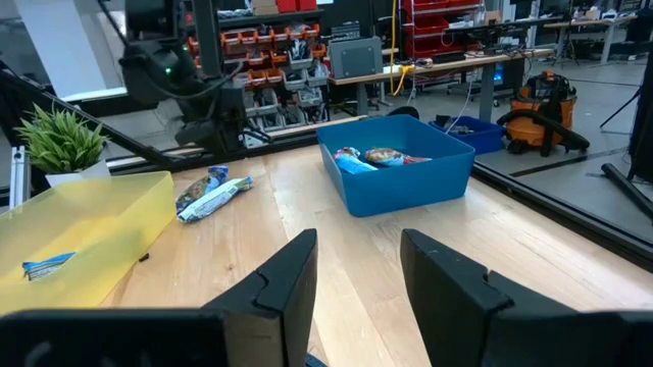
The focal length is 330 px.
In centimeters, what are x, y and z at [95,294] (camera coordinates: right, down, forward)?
(-24.5, 11.5, 34.7)

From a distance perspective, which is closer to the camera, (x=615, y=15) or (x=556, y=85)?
(x=556, y=85)

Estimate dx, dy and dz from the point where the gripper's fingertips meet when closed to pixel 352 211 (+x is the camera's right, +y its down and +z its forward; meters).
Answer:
(0.024, 0.017, 0.341)

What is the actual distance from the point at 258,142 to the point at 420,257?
71.6cm

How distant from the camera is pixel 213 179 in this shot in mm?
592

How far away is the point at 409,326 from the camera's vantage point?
0.281 meters

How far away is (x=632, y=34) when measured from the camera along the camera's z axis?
4.636 metres

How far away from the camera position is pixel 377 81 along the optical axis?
2.301 meters

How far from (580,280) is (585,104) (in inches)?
161.11

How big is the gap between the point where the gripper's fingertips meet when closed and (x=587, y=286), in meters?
0.298

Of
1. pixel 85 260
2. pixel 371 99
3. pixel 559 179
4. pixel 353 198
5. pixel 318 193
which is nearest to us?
pixel 85 260

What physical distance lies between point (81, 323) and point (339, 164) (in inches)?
20.12

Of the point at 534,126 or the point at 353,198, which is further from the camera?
the point at 534,126

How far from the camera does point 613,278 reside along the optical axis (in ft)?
0.977

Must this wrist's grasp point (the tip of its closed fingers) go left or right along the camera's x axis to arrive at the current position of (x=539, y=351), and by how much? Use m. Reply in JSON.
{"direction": "right", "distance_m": 0.020}

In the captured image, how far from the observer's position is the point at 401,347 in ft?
0.865

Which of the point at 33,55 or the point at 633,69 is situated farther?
the point at 633,69

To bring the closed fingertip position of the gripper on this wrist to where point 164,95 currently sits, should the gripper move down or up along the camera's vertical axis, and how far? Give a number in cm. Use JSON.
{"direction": "up", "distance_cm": 14.4}

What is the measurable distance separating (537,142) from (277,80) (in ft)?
6.341

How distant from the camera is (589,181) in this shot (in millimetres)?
2025

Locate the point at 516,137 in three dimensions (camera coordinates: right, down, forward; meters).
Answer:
(1.457, -0.367, 2.533)

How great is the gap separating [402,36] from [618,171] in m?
2.360

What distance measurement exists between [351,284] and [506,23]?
353.1 cm

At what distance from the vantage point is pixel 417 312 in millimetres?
91

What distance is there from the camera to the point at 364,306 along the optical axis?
1.013 ft

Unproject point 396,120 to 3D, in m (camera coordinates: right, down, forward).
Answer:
(0.137, -0.127, 0.655)

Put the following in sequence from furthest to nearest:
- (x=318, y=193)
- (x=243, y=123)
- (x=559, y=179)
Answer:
(x=559, y=179)
(x=243, y=123)
(x=318, y=193)
